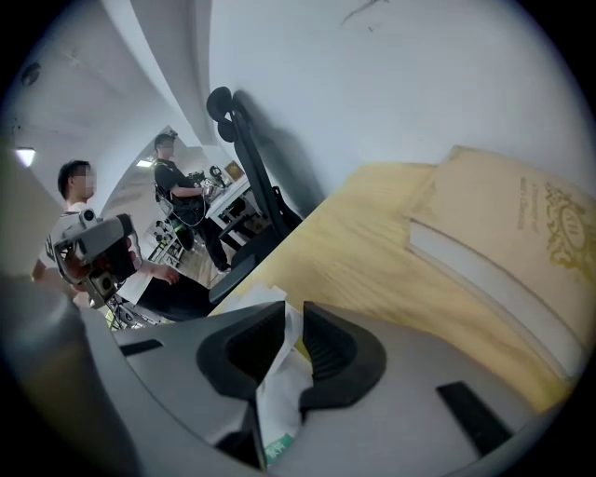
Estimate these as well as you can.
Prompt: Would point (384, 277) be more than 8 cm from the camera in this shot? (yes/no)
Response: yes

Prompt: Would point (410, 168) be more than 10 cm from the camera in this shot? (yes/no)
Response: yes

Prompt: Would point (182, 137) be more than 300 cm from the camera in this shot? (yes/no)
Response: no

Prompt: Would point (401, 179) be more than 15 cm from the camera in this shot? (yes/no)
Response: yes

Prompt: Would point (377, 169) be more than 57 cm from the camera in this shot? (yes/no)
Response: no

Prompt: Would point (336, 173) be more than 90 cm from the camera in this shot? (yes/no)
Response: no

